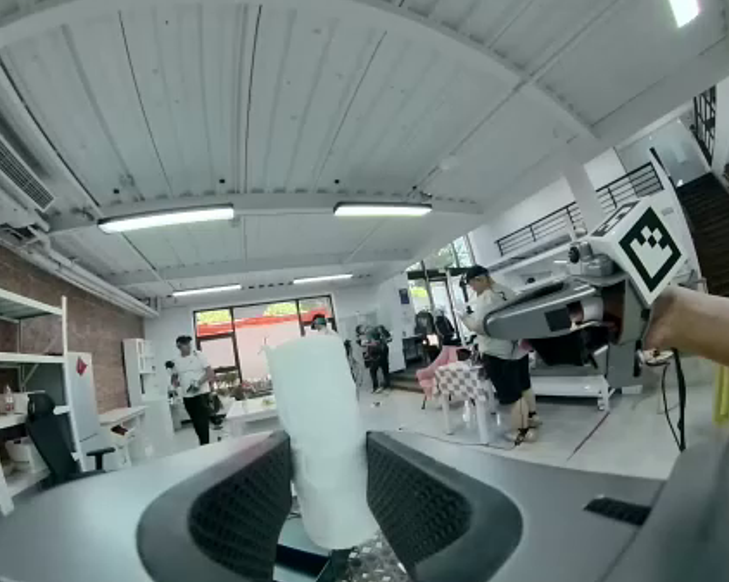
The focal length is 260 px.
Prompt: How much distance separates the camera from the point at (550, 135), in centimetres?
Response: about 232.4 centimetres

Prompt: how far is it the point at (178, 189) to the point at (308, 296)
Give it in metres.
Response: about 3.573 metres

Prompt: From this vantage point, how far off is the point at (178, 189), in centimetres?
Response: about 197.3 centimetres

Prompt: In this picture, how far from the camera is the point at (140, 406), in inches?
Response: about 121.2 inches

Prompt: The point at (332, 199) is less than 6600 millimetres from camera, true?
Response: yes

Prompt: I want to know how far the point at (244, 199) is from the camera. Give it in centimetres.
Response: about 232.4 centimetres

